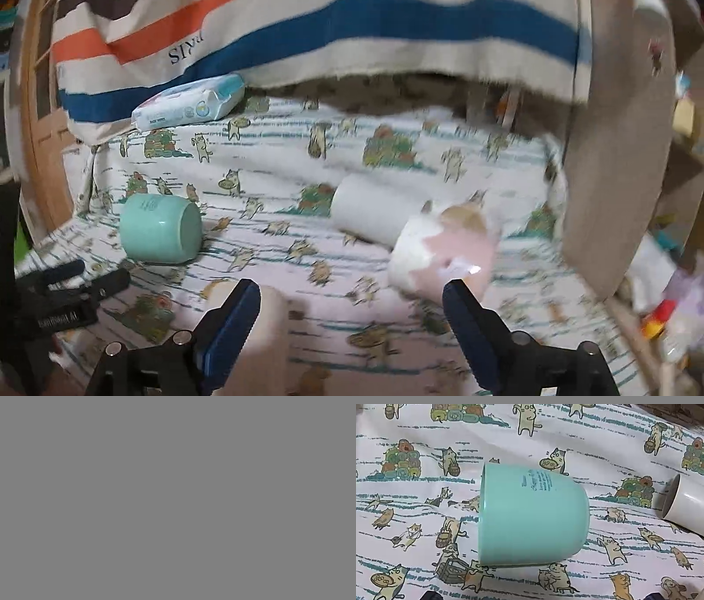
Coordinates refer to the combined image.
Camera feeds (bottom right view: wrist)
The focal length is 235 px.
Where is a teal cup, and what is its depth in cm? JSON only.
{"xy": [531, 515], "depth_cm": 17.4}
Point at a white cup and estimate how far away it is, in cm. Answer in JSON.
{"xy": [695, 507], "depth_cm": 29.9}
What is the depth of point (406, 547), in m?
0.217
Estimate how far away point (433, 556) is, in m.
0.213
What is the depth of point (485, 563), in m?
0.187
